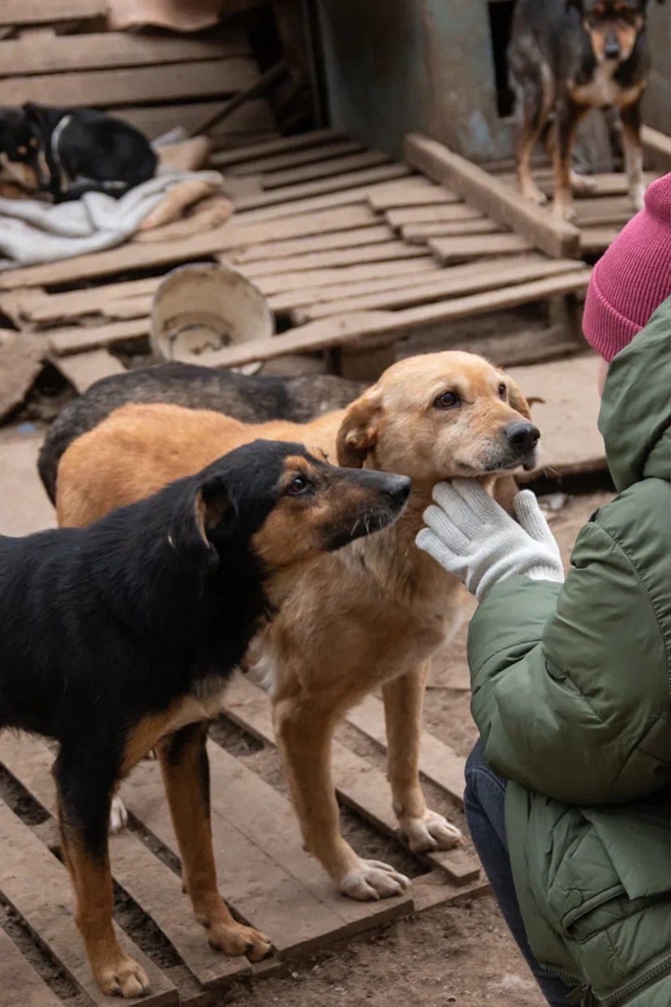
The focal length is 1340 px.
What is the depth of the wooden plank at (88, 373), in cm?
737.5
